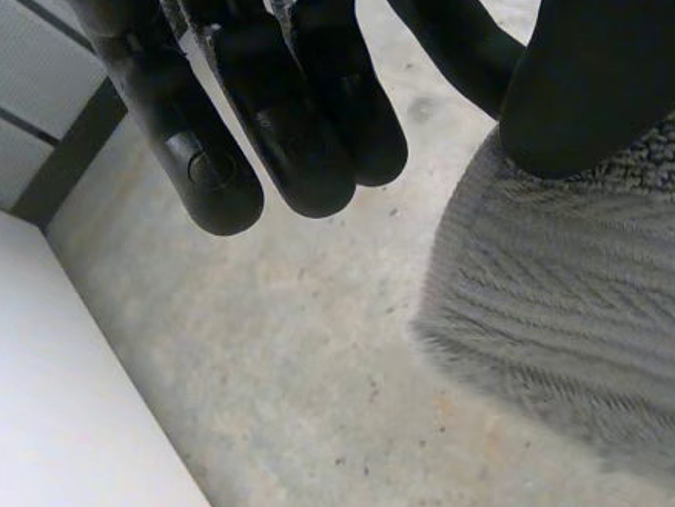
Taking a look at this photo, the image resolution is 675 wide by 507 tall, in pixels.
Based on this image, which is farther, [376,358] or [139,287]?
[139,287]

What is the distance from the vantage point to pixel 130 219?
104.2cm

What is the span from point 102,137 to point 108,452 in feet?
2.457

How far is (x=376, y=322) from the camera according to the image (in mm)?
657

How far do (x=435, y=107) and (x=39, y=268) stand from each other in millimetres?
700

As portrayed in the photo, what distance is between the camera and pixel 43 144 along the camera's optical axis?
1.188 meters

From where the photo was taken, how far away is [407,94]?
79.0 cm

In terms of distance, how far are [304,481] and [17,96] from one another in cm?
90.4

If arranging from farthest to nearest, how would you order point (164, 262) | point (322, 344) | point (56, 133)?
point (56, 133), point (164, 262), point (322, 344)

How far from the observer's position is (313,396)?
2.209 ft

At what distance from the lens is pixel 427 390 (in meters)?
0.598

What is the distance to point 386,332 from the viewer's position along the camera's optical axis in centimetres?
64.6

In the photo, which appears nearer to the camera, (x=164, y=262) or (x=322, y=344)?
(x=322, y=344)

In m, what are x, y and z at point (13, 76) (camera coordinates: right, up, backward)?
(-0.585, 0.322, -1.121)

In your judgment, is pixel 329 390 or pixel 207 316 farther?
pixel 207 316

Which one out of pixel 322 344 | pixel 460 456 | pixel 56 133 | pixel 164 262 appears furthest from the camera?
pixel 56 133

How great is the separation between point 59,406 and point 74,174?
658mm

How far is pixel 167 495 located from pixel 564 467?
0.412 meters

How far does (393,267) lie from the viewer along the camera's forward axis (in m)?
0.671

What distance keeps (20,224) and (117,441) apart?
63.8 centimetres

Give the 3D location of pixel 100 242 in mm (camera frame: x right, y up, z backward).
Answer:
(-403, 20, -1069)

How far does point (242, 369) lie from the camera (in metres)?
0.751

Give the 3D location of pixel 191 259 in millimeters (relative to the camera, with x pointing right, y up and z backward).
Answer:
(-209, -8, -894)
